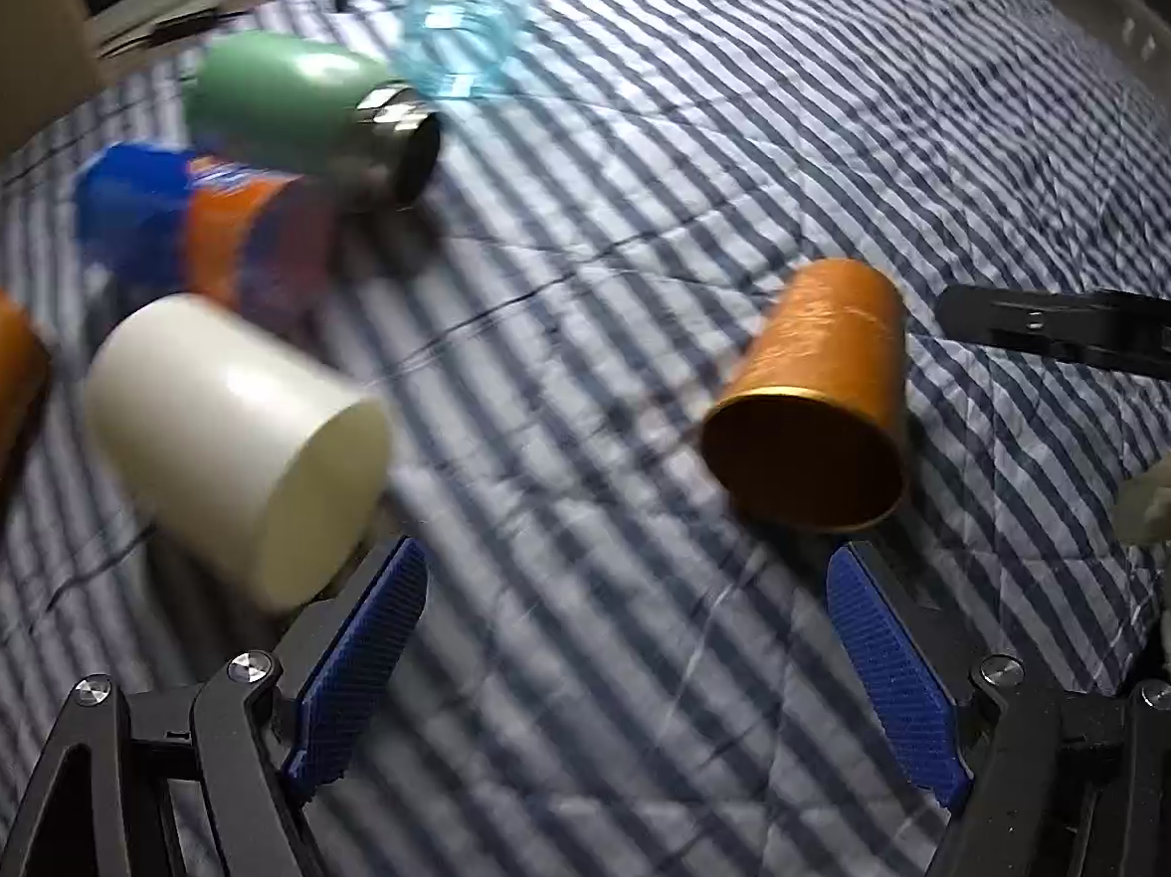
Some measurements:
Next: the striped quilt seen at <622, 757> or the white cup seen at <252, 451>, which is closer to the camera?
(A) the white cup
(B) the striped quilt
(A) the white cup
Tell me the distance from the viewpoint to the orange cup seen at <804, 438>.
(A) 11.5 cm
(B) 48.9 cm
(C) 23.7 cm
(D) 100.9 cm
(C) 23.7 cm
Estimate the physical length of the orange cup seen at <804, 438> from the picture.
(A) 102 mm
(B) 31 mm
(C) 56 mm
(A) 102 mm
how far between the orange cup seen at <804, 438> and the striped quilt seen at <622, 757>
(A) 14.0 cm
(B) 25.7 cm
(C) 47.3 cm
(A) 14.0 cm
